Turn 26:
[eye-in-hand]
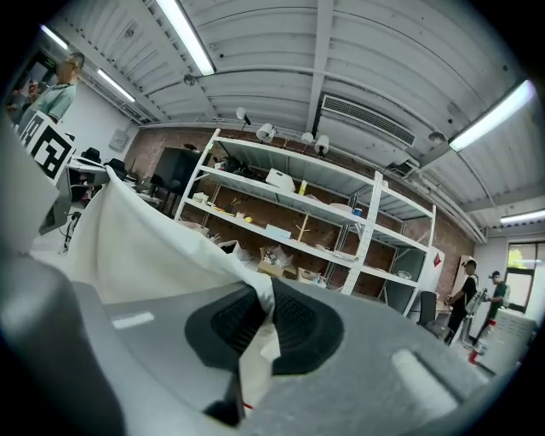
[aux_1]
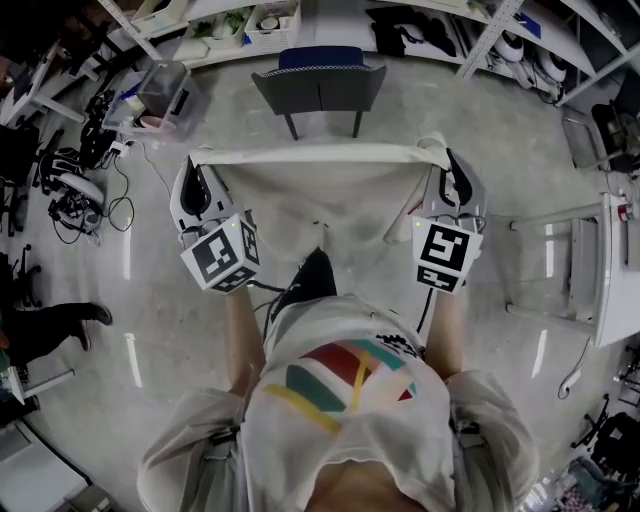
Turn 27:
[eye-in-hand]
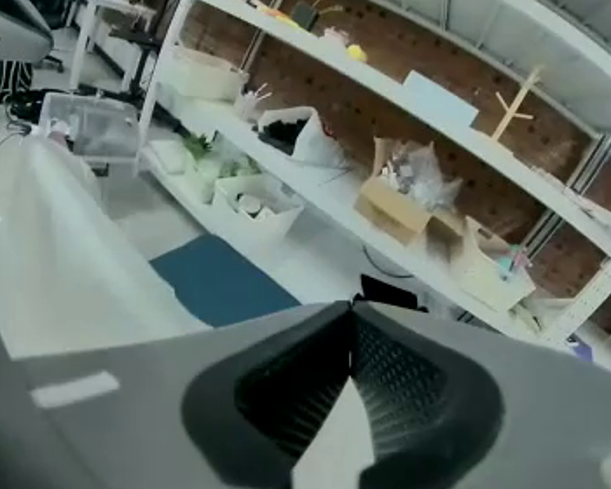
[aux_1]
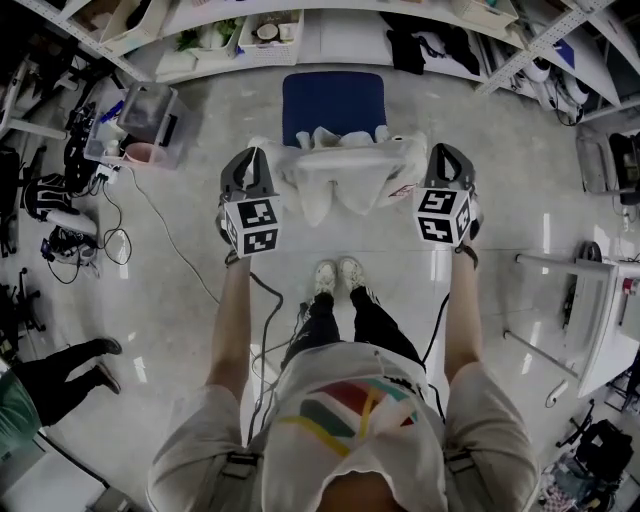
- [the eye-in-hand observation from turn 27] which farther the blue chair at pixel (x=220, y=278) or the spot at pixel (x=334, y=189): the spot at pixel (x=334, y=189)
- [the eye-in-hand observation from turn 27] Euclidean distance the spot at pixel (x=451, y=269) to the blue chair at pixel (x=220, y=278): 0.7 m
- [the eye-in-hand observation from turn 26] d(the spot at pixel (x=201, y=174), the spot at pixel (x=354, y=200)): 2.1 m
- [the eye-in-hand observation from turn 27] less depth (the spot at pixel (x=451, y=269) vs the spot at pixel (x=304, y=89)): the spot at pixel (x=451, y=269)
